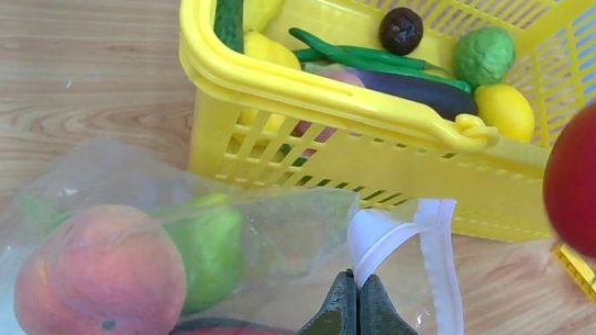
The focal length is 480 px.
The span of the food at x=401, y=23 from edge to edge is 4.9 cm.
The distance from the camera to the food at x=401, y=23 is 52.3 cm.
